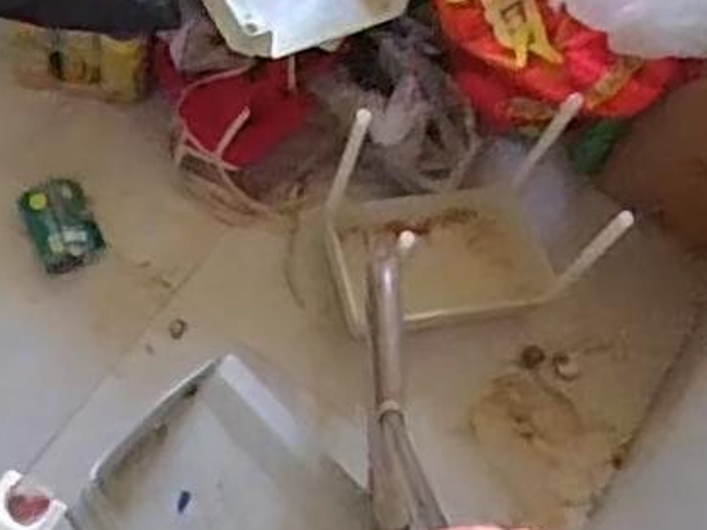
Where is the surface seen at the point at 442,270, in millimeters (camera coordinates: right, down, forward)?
(127, 8, 1568)

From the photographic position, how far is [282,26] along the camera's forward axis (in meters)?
1.383

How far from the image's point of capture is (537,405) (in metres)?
1.528

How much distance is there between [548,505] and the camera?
148.5cm

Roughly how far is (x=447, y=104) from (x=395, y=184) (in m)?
0.140

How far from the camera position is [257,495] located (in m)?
1.226

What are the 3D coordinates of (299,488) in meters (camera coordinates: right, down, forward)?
(-0.062, 0.252, 1.222)

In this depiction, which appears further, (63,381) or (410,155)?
(410,155)

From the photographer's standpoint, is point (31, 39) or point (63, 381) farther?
point (31, 39)

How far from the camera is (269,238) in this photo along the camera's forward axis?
1510 millimetres

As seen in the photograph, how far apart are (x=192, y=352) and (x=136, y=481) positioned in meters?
0.268

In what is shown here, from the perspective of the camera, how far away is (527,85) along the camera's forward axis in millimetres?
1442

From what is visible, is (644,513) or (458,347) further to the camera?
(458,347)

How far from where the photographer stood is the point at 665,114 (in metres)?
1.449

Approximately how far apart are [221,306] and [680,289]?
627 mm

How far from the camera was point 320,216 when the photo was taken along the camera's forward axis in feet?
5.015

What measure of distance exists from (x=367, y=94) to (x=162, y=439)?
1.828 ft

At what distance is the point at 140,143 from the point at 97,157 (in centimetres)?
6.4

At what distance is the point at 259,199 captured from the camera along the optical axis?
1510 mm

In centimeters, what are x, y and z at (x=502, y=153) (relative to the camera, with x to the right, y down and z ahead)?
(21.2, -16.2, 155.9)

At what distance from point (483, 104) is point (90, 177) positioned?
0.563 m
